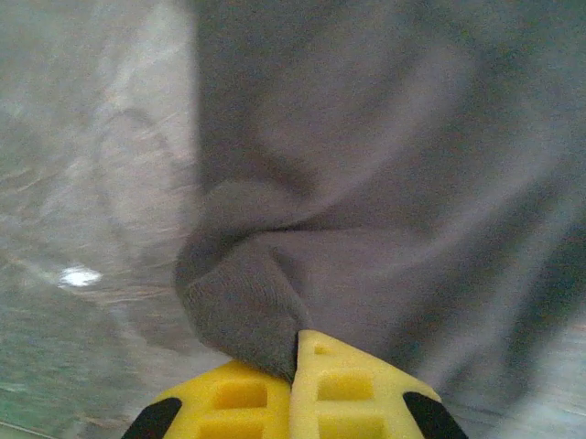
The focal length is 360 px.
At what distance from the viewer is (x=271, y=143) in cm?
12.6

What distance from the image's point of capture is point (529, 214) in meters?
0.151

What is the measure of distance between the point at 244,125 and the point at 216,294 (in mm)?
60

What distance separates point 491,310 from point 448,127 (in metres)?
0.078

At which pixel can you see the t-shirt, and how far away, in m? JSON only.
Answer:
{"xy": [253, 310], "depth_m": 0.095}

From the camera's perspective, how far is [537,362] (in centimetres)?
16.1

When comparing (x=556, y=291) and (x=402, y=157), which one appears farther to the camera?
(x=556, y=291)

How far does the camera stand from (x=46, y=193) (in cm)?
11.6

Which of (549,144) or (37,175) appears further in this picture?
(549,144)

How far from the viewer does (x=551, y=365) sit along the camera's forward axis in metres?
0.163

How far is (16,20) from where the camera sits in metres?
0.110

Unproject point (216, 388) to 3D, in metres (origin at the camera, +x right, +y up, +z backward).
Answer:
(-0.014, -0.032, -0.069)

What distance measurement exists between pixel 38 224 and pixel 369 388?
11.3cm

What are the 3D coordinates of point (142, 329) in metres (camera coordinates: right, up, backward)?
(-0.052, -0.039, -0.127)

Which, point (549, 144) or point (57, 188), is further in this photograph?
point (549, 144)

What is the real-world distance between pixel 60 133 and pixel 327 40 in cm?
9.5

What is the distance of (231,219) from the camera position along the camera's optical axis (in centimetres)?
12.5

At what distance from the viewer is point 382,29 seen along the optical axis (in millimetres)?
130
